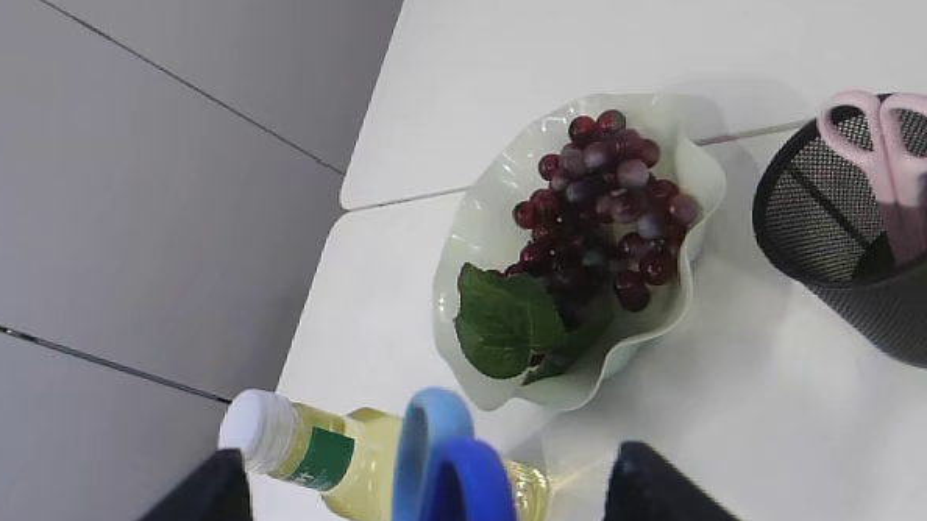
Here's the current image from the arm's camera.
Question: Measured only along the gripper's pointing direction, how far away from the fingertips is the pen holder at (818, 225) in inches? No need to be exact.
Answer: 9 inches more.

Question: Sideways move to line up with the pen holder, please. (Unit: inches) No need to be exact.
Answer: Maybe 7 inches to the right.

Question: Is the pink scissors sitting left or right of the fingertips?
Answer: Right!

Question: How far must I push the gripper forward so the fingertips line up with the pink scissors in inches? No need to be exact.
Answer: About 8 inches along the axis.

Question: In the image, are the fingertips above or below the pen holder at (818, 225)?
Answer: The fingertips appear below the pen holder at (818, 225) in the image.

